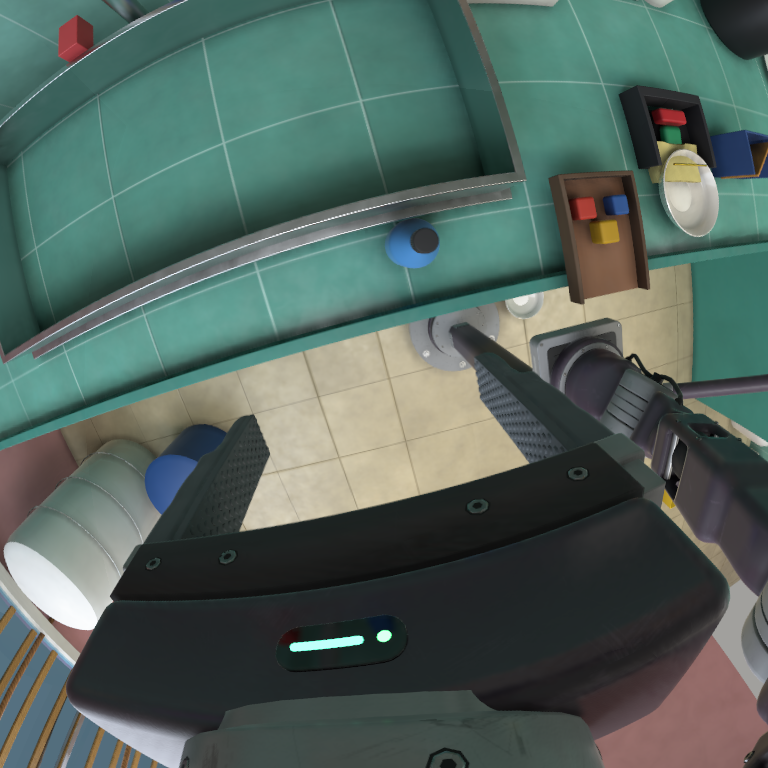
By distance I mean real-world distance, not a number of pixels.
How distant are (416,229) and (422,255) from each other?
3.2 centimetres

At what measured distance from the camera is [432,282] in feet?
1.862

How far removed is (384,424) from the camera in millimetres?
1607

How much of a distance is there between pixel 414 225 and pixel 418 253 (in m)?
0.038

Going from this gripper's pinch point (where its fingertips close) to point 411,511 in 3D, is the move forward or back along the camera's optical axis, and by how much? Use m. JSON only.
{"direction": "back", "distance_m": 0.115}

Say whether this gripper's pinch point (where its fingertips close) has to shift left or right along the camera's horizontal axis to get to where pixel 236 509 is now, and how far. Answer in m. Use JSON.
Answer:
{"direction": "left", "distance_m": 0.049}

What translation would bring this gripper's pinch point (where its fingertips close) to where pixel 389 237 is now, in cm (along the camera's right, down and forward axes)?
(1.5, -19.7, 27.3)

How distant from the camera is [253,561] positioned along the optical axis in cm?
6.5

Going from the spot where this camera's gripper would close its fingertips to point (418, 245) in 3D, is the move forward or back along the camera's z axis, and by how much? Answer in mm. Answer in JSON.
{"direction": "forward", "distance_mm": 193}

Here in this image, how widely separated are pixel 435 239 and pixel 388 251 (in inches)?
5.08

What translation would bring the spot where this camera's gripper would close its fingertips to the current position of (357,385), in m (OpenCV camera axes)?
(-0.099, -0.005, 1.357)

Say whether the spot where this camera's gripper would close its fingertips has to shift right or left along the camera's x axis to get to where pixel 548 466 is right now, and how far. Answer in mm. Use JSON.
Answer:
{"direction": "right", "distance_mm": 41}

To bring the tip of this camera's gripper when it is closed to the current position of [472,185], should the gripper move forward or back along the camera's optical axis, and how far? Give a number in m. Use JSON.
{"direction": "forward", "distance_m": 0.231}

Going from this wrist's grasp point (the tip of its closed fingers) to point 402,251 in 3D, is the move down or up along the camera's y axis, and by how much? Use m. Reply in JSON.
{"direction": "up", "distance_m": 0.170}

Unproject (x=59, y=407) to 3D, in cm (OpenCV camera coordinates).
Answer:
(-67.9, 4.9, 59.5)

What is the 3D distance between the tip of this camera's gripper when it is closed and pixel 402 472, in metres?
1.558

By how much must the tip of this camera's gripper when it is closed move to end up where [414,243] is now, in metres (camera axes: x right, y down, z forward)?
(0.040, -0.157, 0.192)

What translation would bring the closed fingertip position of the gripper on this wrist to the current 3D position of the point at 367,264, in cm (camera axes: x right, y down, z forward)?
(-1.7, -19.1, 36.8)

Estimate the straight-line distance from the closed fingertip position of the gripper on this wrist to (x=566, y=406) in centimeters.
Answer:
9.9

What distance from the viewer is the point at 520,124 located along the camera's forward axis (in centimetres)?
48.5
